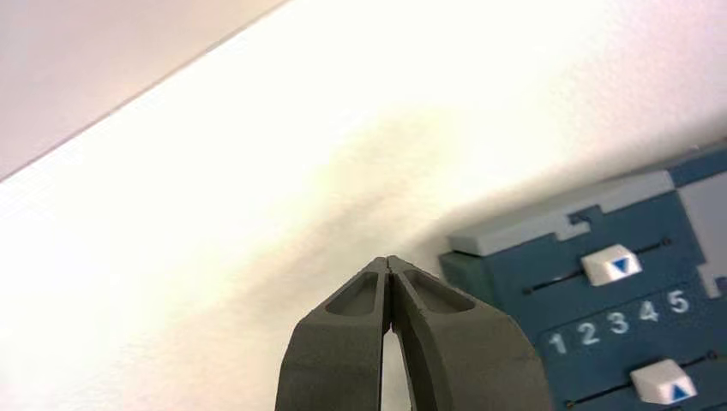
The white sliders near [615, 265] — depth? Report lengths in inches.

6.6

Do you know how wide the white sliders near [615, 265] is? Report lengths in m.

0.015

